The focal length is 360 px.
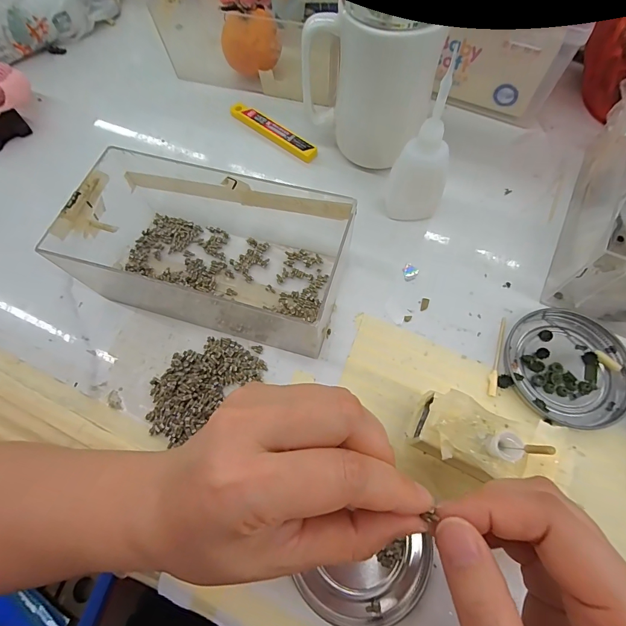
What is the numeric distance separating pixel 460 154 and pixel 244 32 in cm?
22.9

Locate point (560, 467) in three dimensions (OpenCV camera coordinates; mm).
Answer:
(132, 82, 194)

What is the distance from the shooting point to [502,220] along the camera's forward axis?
0.297m

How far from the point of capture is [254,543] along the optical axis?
0.446 ft

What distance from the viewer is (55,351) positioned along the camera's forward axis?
268mm

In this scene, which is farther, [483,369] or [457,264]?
[457,264]

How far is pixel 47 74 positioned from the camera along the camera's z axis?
39.1cm

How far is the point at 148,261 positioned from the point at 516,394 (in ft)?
0.945

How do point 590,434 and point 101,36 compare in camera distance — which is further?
point 101,36

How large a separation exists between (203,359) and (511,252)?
24.9 centimetres

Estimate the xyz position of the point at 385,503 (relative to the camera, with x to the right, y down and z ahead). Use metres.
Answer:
(0.026, 0.067, 0.129)

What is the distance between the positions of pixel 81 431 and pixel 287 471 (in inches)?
7.22

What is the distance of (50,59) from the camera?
0.401 m

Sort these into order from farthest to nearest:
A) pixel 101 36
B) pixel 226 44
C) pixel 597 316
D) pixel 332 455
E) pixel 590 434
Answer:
1. pixel 101 36
2. pixel 226 44
3. pixel 597 316
4. pixel 590 434
5. pixel 332 455

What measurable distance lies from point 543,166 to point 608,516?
0.897ft

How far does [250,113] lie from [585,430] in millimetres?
374

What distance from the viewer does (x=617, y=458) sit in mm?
224

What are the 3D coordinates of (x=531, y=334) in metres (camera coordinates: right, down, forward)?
(0.155, 0.015, 0.256)

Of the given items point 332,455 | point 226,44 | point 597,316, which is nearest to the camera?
point 332,455

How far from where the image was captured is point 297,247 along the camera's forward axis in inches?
11.27

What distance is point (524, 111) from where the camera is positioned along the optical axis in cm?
32.7

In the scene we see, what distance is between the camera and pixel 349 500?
0.124m

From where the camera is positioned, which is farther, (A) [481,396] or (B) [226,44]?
(B) [226,44]
